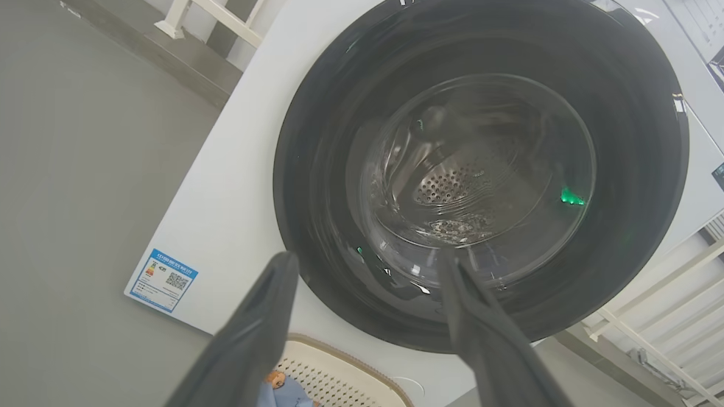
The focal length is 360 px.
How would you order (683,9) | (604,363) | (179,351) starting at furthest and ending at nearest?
(604,363)
(179,351)
(683,9)

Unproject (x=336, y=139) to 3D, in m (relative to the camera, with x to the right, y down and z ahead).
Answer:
(-0.028, -0.068, 0.395)

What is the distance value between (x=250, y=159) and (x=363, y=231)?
0.543 ft

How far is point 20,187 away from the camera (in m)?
0.577

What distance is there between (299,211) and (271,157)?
0.231 ft

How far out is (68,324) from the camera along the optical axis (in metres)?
0.488

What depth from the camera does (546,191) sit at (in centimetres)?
46.3

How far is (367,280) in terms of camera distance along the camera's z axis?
18.97 inches

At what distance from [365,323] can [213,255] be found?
0.227 metres

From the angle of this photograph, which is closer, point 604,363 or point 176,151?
point 176,151

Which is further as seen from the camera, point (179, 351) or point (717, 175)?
point (179, 351)

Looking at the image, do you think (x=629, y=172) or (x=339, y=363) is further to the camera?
(x=339, y=363)

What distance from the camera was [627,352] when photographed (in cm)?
160.7

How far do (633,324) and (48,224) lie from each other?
1.995 metres

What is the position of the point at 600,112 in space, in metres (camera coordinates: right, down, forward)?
(0.252, -0.096, 0.368)

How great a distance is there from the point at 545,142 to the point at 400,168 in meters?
0.179

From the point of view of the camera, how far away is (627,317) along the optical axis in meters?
1.512

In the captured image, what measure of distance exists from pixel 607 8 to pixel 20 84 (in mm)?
999

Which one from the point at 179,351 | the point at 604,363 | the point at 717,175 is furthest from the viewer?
the point at 604,363

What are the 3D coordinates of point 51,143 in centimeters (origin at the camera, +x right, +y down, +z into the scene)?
(-57.4, -11.0, 67.1)

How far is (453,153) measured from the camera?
45.8cm

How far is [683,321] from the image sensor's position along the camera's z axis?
1.496 metres

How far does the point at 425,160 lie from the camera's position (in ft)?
1.519
